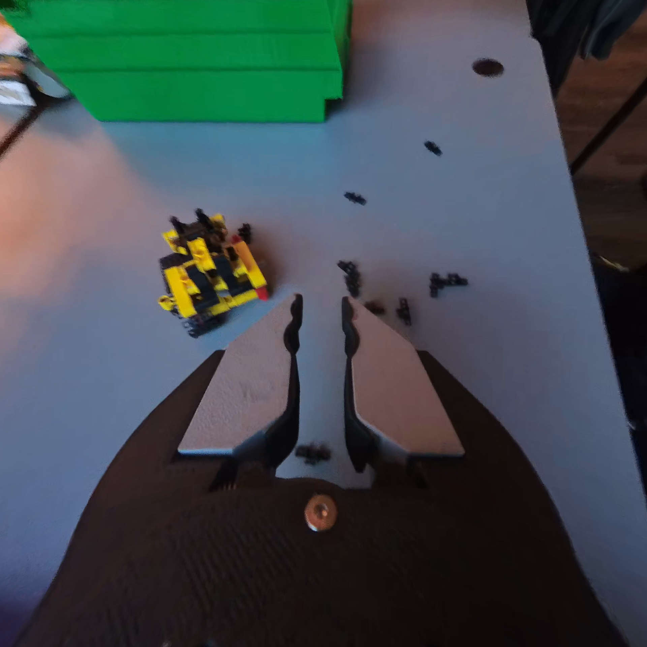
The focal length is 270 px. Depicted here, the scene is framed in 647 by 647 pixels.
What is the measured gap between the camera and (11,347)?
210mm

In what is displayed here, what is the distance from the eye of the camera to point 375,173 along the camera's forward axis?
10.30 inches

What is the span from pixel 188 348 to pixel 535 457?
0.793 feet

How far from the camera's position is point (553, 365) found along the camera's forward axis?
18.5 centimetres

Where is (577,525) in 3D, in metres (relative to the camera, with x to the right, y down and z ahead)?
(0.142, 0.113, 0.152)

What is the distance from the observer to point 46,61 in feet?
0.84

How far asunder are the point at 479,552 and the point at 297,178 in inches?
11.34

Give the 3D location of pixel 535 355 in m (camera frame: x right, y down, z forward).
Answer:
(0.147, 0.022, 0.189)

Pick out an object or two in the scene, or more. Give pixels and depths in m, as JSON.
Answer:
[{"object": "grey table", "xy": [104, 350], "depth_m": 0.206}]

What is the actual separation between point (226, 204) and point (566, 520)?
13.26 inches

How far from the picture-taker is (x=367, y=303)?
8.23 inches

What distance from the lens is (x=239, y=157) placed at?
0.28 m

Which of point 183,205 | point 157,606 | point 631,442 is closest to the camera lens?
point 157,606

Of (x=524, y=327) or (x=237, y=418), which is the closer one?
(x=237, y=418)

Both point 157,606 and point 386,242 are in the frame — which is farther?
point 386,242

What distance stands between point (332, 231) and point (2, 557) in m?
0.30

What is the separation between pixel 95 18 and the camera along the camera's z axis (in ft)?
0.73

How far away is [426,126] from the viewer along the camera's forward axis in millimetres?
284
